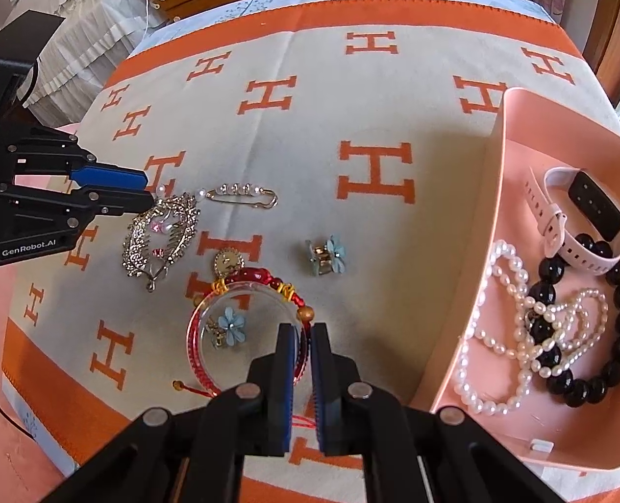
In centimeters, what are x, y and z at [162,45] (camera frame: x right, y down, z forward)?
(-22.4, -32.0, 33.9)

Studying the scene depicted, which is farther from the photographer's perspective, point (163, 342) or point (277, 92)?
point (277, 92)

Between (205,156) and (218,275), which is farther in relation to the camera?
(205,156)

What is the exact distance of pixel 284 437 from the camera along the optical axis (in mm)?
67

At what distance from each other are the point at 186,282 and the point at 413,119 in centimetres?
18.4

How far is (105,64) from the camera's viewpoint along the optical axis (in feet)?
3.005

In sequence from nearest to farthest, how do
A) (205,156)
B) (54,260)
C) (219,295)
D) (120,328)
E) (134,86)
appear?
(219,295)
(120,328)
(205,156)
(54,260)
(134,86)

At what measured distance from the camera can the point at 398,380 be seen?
0.429 ft

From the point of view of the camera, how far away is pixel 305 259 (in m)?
0.164

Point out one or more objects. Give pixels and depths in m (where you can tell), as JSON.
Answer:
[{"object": "red beaded bracelet", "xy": [221, 288]}, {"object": "gold round brooch", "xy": [229, 262], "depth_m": 0.172}, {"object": "pearl safety pin", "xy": [246, 195], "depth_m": 0.188}, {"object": "blue flower earring", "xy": [229, 325], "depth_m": 0.152}, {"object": "pink jewelry box", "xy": [501, 190]}, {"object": "watch", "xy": [594, 206]}]

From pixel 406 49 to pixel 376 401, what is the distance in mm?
261

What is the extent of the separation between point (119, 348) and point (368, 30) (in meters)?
0.347

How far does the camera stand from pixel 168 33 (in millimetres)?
362

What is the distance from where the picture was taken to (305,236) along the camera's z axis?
0.169 m

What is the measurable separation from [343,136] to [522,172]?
0.119 metres

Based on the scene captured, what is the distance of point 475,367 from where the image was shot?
0.395ft

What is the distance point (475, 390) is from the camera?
11.6 centimetres

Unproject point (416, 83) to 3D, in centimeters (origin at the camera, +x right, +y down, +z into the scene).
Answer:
(8.1, -12.6, 18.9)
